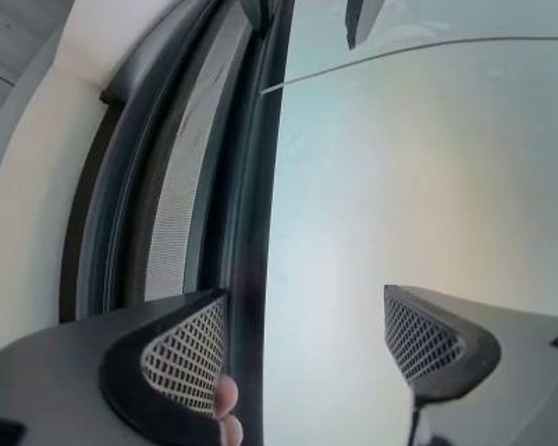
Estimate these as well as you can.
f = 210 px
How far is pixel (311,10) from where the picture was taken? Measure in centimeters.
That's 24.7 centimeters.
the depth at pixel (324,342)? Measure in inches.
Pixel (324,342) sits about 5.9 inches away.
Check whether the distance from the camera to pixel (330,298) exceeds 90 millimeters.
Yes.
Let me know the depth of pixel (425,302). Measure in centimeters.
Approximately 6.8 centimeters.
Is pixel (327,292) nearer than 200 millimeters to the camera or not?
Yes.
